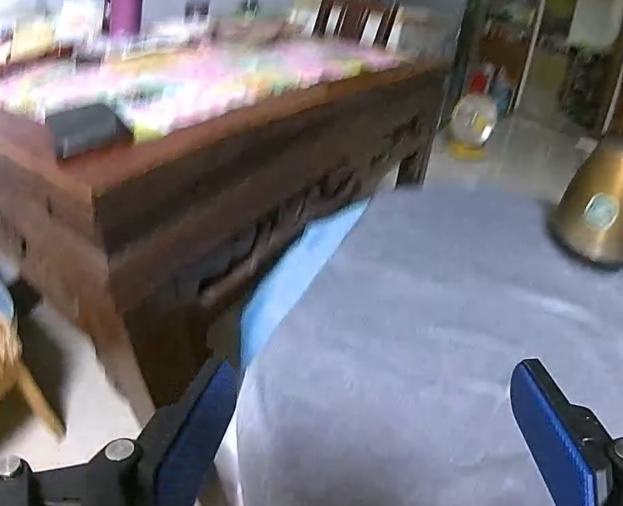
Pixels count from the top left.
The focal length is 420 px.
**Question:** Need depth of point x=409, y=473 from the camera. Use centimeters. Roughly is fine.
**Answer:** 30 cm.

**Question:** Compute the norm of the vector from point x=374, y=502 to point x=19, y=115. Use centimeters. Roughly is fine.
**Answer:** 52 cm.

**Question:** What depth does the camera see point x=595, y=409 at? Use centimeters. Roughly is fine.
**Answer:** 35 cm.

**Question:** Give the 3D distance separating point x=409, y=473 and point x=535, y=57. Use centimeters. Roughly is fine.
**Answer:** 493 cm.

